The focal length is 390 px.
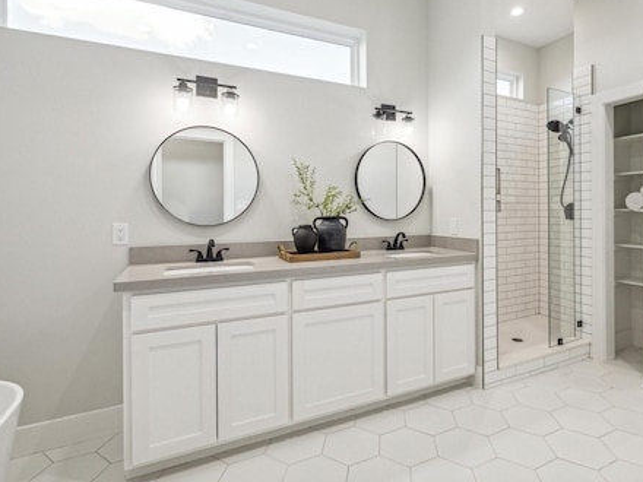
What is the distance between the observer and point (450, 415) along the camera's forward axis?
236 cm

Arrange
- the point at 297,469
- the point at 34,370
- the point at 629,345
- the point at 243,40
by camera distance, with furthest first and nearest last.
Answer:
the point at 629,345, the point at 243,40, the point at 34,370, the point at 297,469

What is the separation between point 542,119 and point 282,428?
4030 mm

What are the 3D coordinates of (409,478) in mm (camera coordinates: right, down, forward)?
(420, 1103, 1815)

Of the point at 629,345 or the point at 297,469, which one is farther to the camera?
the point at 629,345

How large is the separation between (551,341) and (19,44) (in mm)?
3962

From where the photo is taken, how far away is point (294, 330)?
2170 millimetres

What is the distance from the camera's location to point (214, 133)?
8.40 ft

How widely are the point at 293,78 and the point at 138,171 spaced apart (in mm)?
1160

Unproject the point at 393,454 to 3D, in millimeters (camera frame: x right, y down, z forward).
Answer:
(381, 1094, 2005)

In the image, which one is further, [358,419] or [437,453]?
[358,419]

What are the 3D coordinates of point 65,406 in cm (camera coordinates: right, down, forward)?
(-138, 91, 237)

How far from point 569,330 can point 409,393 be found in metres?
1.63

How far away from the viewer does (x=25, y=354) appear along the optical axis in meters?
2.30

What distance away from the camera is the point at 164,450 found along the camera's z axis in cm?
196

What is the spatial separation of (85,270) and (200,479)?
1274 mm

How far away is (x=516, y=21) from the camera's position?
12.2 ft

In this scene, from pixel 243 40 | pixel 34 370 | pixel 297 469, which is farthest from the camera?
pixel 243 40

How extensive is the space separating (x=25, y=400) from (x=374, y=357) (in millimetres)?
1890

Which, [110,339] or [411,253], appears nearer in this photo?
[110,339]

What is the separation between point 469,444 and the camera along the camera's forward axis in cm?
203

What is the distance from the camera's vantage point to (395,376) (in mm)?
2431

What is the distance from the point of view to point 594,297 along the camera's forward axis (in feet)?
9.78
